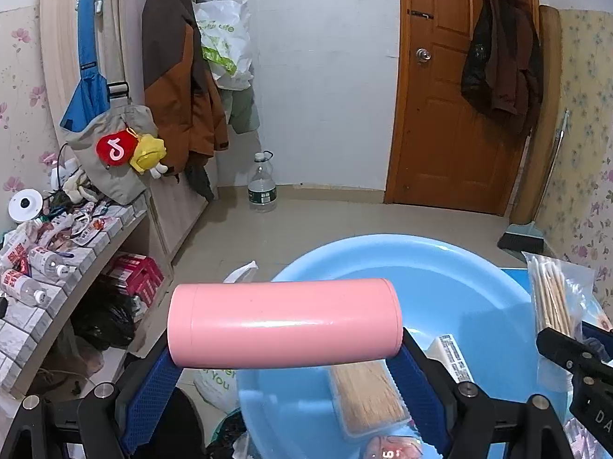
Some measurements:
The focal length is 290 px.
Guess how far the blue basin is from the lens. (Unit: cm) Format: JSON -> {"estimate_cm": 25.2}
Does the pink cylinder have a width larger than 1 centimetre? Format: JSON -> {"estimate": true}
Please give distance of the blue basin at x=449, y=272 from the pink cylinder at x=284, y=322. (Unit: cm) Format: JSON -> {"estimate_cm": 22.8}
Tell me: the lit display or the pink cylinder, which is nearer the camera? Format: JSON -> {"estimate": "pink cylinder"}
